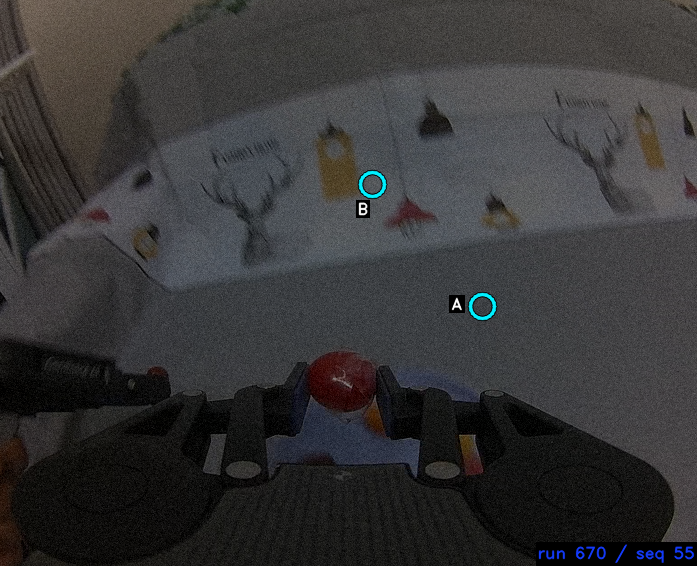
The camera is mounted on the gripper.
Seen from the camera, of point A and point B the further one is point B.
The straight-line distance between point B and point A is 11 inches.
